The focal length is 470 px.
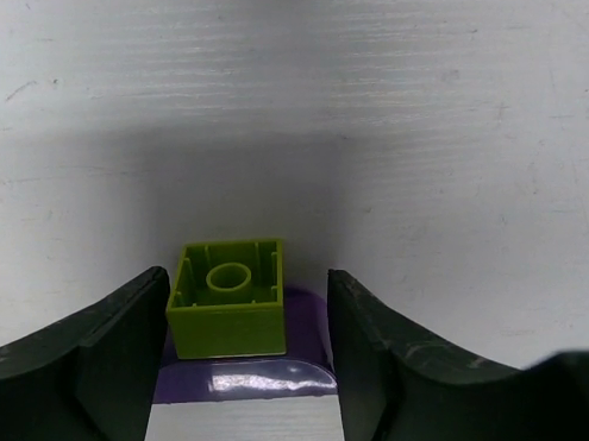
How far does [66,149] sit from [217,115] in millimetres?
46

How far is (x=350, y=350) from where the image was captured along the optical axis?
110mm

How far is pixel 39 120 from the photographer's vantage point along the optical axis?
0.414 feet

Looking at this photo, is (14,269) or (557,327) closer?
(14,269)

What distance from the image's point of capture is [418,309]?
167mm

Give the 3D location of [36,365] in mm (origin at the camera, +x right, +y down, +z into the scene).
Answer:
(-39, 22, 68)

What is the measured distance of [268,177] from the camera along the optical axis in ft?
0.45

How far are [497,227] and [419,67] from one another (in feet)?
0.19

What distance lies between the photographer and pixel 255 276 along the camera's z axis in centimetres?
14.6

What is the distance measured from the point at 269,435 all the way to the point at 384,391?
0.14 metres

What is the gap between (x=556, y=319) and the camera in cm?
17.1

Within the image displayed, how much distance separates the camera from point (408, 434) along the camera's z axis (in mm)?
67

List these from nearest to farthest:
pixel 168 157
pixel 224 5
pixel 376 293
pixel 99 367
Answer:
pixel 99 367
pixel 224 5
pixel 168 157
pixel 376 293

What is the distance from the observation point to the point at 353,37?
11.9cm

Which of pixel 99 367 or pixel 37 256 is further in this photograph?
pixel 37 256

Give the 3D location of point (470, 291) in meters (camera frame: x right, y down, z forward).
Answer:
(0.060, 0.024, 0.163)

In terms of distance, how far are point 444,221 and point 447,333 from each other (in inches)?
1.94

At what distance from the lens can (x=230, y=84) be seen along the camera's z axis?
4.86 inches

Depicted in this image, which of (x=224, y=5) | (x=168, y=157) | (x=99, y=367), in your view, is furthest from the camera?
(x=168, y=157)

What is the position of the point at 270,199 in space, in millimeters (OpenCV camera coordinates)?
(-7, -6, 142)

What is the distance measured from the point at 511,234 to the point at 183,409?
0.14 metres

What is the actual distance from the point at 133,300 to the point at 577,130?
127mm

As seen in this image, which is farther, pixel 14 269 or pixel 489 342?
pixel 489 342
